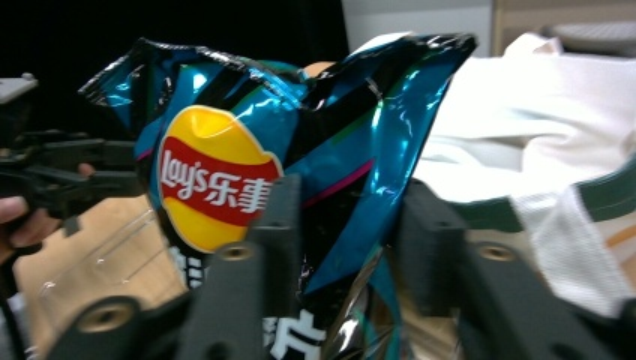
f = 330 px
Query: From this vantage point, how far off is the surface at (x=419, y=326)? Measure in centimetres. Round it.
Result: 22
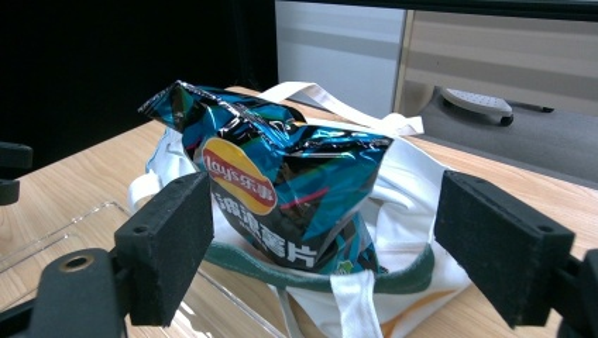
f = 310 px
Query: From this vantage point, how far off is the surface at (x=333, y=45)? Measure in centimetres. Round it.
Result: 149
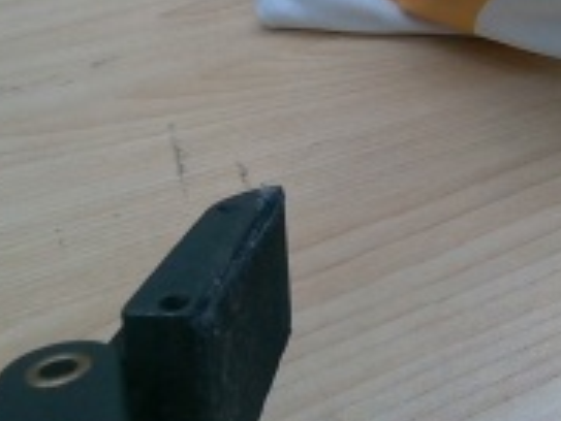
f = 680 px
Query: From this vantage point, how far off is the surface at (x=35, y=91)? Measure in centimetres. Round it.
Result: 30
